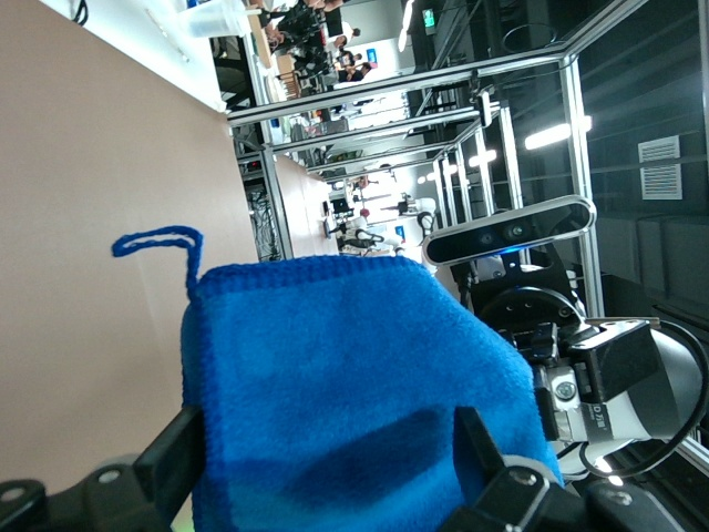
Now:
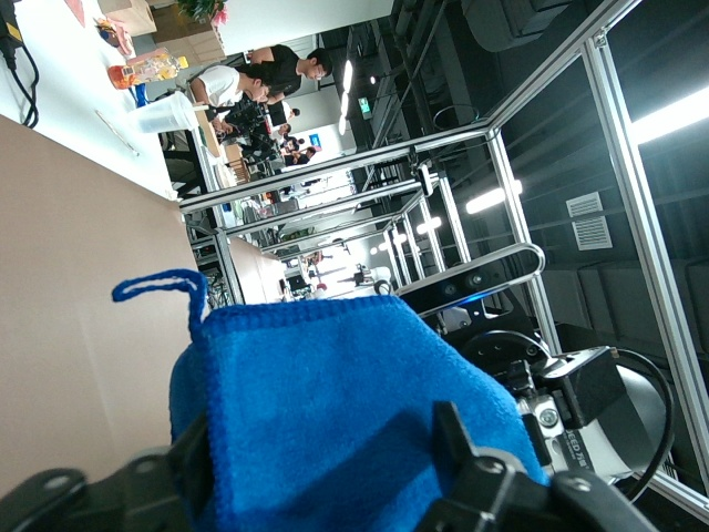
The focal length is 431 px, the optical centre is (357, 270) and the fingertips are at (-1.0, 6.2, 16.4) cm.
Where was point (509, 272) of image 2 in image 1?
[554, 225]
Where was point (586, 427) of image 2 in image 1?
[608, 401]
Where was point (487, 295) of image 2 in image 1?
[527, 248]
